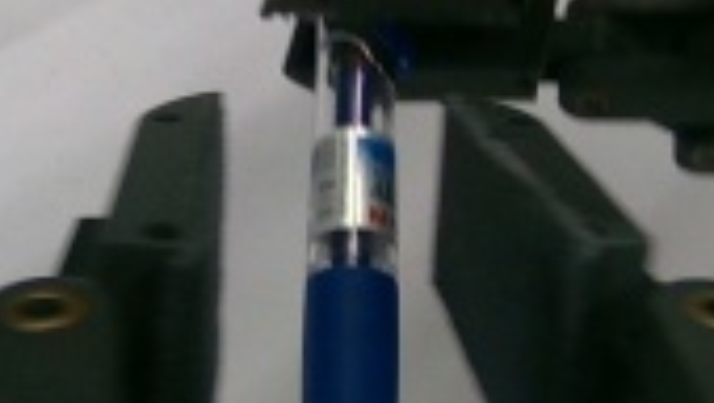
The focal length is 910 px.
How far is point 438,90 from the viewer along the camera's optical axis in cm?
13.9

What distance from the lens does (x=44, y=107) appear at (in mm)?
242

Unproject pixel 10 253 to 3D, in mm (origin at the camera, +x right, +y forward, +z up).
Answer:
(-84, 214, -13)

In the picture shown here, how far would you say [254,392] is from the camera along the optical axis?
21.4cm

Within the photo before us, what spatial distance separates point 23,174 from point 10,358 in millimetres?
172

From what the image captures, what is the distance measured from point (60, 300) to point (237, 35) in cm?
21.6

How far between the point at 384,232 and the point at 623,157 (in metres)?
0.215

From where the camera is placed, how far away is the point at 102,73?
10.05 inches

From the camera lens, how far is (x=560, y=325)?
79 millimetres

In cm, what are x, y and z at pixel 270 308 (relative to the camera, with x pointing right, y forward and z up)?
(-2.2, 22.8, -2.7)

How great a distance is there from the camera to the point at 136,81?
10.11 inches

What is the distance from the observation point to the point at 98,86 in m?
0.252

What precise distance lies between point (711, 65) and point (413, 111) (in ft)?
0.474

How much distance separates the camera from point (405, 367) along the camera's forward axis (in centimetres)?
23.1

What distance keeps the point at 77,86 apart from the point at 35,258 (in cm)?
5.8

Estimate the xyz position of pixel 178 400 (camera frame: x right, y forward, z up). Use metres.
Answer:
(-0.016, 0.079, -0.017)

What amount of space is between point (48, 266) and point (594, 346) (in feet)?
0.546

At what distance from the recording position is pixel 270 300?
9.02 inches
